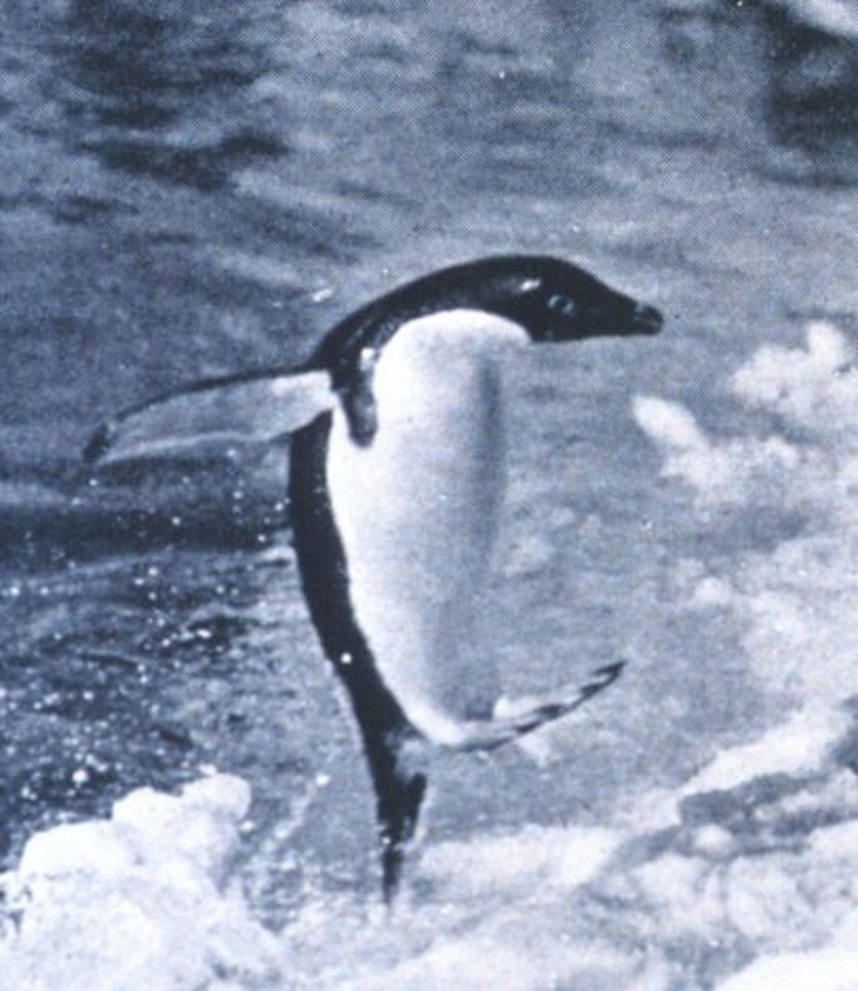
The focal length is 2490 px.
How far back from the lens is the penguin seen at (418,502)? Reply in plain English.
Seen from the camera, the penguin seen at (418,502) lies at a depth of 80.9 in.

